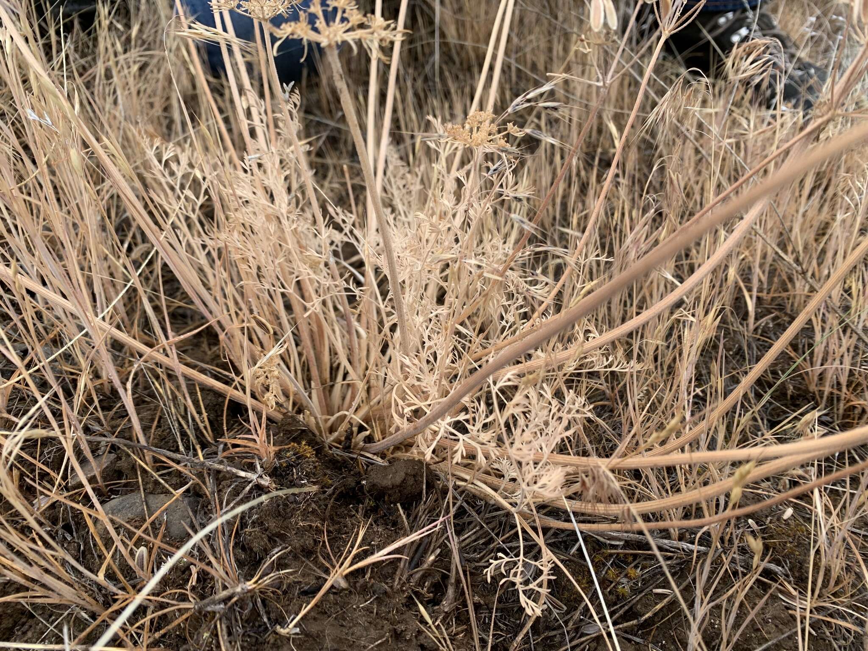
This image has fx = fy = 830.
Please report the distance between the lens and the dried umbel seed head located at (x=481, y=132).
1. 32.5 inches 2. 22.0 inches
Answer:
2
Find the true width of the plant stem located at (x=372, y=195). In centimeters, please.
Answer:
0.5 centimeters.
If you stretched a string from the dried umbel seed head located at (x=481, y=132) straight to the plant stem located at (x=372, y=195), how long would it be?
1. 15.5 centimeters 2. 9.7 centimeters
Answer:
2
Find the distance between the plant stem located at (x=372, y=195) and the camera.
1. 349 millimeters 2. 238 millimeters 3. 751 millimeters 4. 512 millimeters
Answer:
4
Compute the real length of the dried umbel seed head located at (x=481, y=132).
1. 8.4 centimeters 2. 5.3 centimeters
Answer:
2
